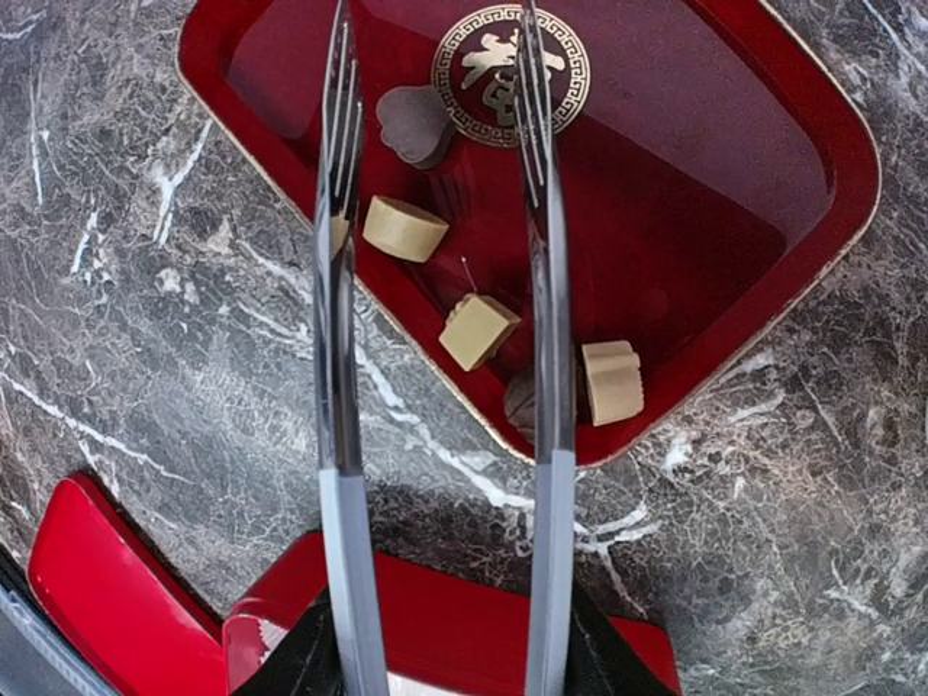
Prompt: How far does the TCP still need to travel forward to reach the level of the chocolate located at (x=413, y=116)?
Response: 10.2 centimetres

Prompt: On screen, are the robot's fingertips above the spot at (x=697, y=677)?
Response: yes

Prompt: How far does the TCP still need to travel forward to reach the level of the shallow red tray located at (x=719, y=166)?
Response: 9.5 centimetres

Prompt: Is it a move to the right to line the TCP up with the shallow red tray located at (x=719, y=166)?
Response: yes

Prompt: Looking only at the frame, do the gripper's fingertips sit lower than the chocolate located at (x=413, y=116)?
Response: yes

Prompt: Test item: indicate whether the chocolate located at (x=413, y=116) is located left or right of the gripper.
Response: left

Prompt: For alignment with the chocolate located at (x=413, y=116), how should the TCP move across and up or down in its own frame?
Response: 1.2 centimetres left, 9.1 centimetres up

